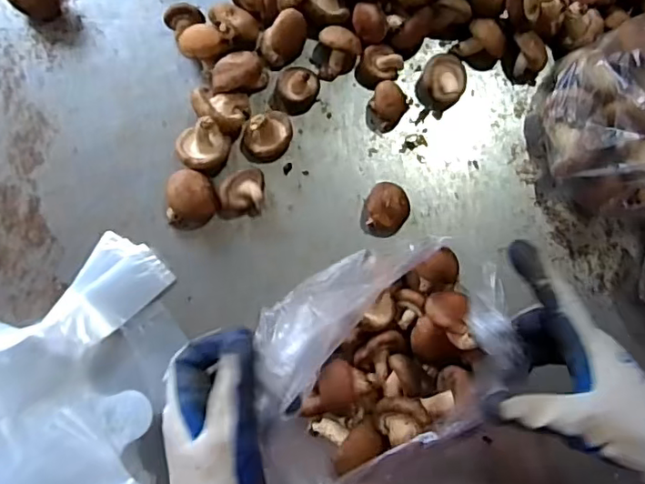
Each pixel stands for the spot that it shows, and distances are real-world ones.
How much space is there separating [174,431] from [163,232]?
0.765 ft

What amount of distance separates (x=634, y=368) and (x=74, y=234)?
0.483 metres

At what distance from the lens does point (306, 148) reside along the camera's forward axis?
548mm

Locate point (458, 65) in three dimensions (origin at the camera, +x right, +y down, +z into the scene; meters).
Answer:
(0.134, -0.174, 0.527)

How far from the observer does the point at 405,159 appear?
545 millimetres

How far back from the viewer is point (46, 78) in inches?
22.03

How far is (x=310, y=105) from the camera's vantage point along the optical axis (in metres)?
0.546

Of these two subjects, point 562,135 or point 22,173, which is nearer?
point 562,135

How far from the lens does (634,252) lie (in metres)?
0.531

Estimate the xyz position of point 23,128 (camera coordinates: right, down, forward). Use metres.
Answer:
(-0.279, -0.108, 0.554)

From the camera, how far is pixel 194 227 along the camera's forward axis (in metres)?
0.544

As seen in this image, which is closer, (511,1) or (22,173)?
(511,1)

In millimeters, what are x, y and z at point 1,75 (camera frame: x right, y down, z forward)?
(-302, -160, 559)

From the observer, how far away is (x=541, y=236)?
534 millimetres

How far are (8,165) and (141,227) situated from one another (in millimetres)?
136

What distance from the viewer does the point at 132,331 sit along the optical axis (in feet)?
1.754

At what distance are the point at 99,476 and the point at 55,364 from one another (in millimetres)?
103

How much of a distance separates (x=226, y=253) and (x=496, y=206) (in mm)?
267

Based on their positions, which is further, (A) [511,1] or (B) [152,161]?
(B) [152,161]

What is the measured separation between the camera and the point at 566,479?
54.7 cm

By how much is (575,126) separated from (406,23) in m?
0.187
